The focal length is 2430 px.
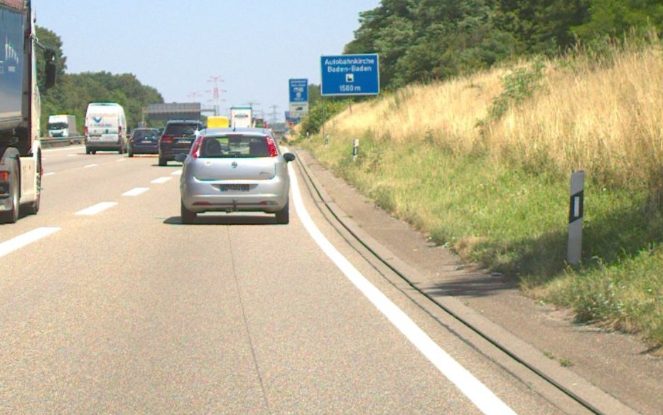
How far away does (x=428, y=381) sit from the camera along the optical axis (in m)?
14.5

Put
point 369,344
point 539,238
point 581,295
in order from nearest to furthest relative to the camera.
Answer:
point 369,344, point 581,295, point 539,238

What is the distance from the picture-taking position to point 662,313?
56.4 ft

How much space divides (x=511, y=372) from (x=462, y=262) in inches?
445

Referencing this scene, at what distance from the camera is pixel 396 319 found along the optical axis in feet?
62.9

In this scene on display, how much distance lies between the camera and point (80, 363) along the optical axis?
15.3 m

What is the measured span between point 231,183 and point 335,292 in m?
13.5

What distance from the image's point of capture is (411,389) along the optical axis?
46.3ft

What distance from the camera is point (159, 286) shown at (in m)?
22.5

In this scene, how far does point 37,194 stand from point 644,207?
13.6m

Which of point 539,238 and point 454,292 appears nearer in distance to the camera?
point 454,292

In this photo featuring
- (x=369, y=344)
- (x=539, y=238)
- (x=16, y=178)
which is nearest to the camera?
(x=369, y=344)

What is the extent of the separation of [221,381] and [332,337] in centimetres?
322

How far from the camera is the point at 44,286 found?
2225 centimetres

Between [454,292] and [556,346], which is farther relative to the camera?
[454,292]

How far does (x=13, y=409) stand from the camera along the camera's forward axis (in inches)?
501

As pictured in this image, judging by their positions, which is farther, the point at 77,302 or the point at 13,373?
the point at 77,302

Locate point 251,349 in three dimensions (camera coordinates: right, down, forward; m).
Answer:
(-0.55, 0.96, 16.53)

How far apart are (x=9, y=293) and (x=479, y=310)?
4.10 meters

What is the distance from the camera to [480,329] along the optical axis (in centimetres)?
1855

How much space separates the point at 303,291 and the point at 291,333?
4445mm

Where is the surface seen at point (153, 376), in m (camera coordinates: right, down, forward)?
(-1.06, 1.00, 14.60)

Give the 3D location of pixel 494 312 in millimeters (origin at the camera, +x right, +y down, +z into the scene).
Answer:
(1336, 851, 20043)
